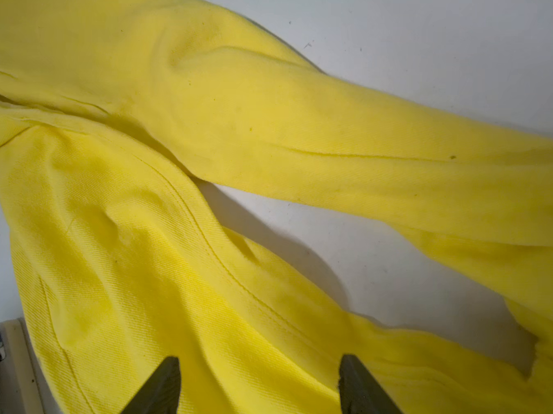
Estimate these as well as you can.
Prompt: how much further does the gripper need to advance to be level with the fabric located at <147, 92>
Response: 19.7 centimeters along the approach axis.

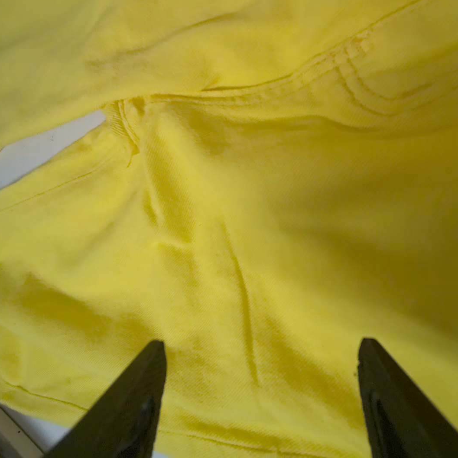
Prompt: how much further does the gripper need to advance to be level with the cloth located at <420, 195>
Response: 4.7 centimeters along the approach axis.

